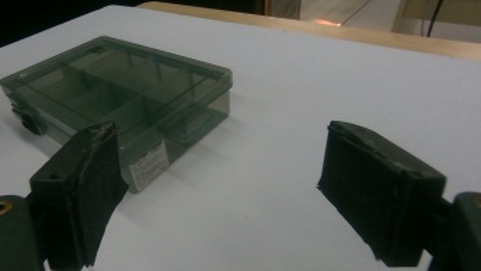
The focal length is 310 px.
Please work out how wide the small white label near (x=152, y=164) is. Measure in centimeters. about 3.4 cm
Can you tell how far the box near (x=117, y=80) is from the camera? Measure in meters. about 0.291 m
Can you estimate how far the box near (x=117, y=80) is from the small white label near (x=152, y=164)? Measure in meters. about 0.106 m
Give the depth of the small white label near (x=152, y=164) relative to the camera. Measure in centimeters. about 23.2 cm
